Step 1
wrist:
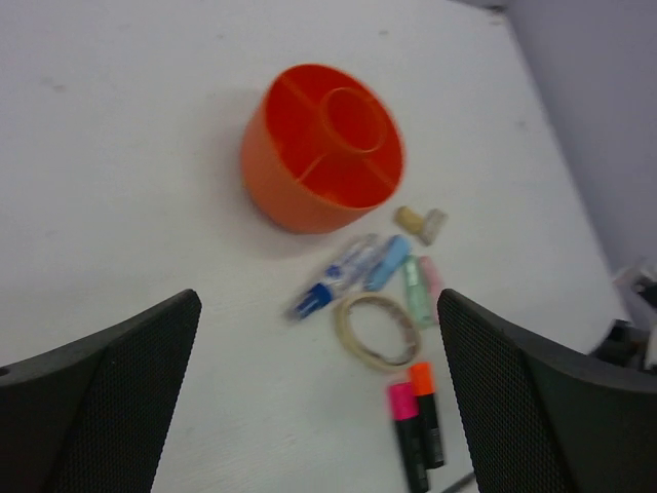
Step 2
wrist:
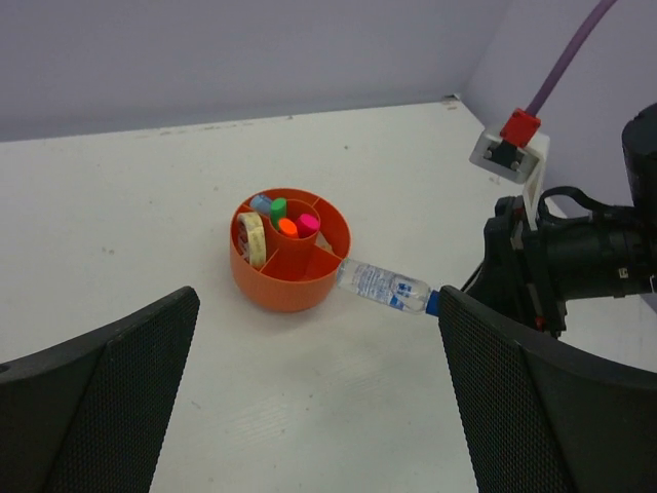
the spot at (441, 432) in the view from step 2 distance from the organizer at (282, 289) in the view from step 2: 259 millimetres
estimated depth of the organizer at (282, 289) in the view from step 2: 461 millimetres
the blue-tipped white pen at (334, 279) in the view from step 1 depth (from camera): 406 millimetres
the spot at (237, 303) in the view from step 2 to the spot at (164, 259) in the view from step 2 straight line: 119 millimetres
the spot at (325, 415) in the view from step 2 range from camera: 463 millimetres
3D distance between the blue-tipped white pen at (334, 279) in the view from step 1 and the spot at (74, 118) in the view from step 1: 275 millimetres
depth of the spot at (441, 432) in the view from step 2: 480 millimetres
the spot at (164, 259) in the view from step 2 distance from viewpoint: 538 millimetres
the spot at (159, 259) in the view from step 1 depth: 345 millimetres
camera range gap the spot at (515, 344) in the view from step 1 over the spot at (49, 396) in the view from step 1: 21 millimetres
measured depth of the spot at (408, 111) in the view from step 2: 886 millimetres
